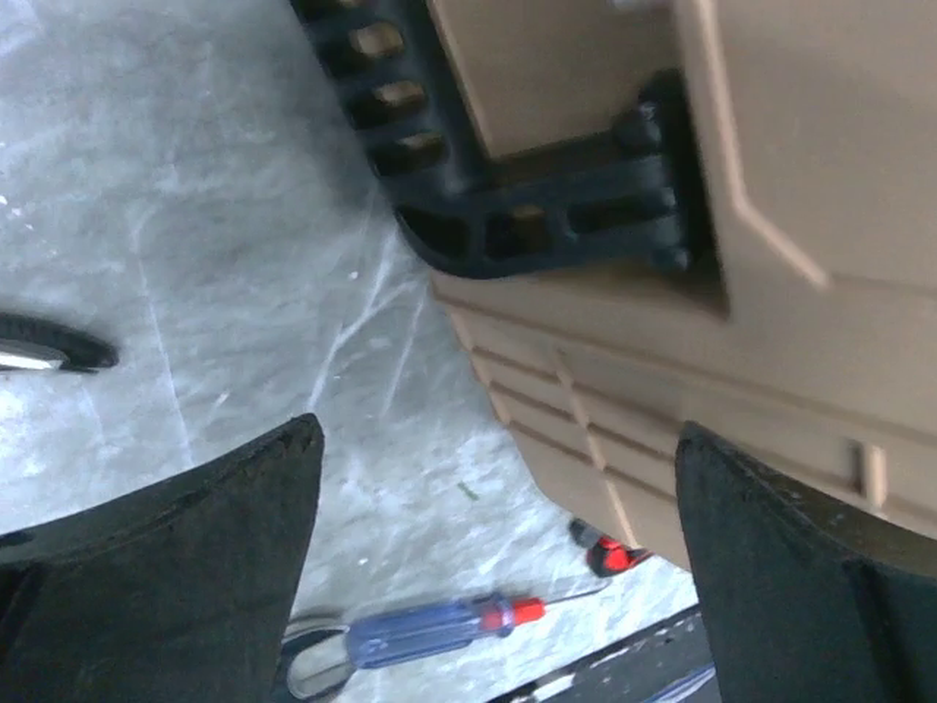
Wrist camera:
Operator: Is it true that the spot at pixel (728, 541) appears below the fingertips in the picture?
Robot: yes
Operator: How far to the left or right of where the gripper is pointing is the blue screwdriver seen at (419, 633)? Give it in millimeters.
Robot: 43mm left
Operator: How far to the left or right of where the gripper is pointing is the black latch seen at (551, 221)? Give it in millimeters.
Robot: 11mm right
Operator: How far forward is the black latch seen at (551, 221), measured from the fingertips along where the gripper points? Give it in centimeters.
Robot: approximately 2.6cm
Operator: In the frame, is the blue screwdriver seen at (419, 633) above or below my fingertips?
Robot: below
